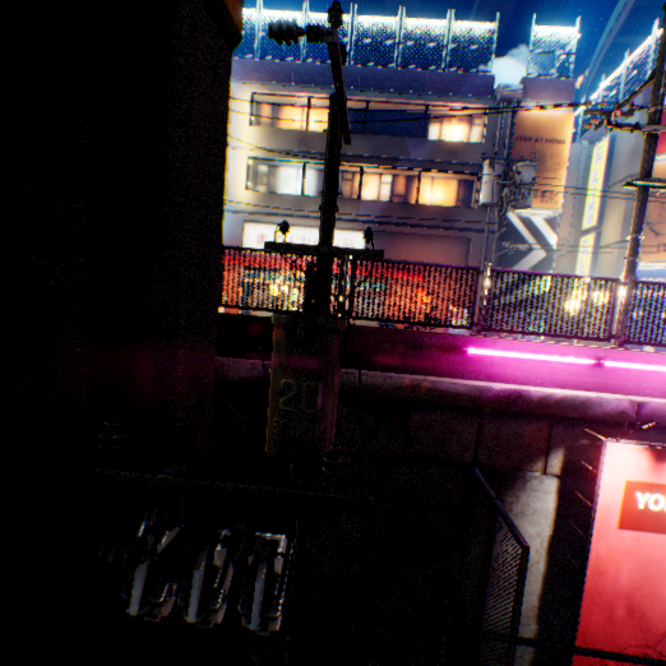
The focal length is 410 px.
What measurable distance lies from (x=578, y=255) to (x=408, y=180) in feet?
33.8

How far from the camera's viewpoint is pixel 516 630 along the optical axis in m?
4.30

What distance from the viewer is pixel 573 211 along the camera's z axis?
22462mm

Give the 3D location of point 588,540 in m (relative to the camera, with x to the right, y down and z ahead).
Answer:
(4.04, 3.27, 6.03)

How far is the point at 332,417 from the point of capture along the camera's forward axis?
460cm

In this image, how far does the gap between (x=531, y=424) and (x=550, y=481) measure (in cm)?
108

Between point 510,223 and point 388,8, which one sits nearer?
point 510,223

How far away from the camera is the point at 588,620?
6.04 m

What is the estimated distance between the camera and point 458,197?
20743mm

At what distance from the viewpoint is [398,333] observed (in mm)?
7182

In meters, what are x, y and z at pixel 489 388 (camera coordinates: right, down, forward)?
(2.58, 0.92, 6.54)

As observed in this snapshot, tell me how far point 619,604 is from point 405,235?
17.0 meters

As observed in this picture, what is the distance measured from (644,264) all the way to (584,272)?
3325 mm

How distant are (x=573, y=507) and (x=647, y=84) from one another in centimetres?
810

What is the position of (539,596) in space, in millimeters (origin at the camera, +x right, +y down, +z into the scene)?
(3671, 4685, 6774)

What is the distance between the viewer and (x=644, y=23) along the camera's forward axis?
31.0 m

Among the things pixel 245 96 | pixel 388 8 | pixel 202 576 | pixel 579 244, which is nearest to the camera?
pixel 202 576

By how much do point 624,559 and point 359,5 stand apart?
41400mm

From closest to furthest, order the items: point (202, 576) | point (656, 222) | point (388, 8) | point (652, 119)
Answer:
point (202, 576), point (652, 119), point (656, 222), point (388, 8)

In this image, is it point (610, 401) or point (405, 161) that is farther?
point (405, 161)

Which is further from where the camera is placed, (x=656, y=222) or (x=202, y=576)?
(x=656, y=222)

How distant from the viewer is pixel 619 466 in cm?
592

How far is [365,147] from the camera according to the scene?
66.1ft
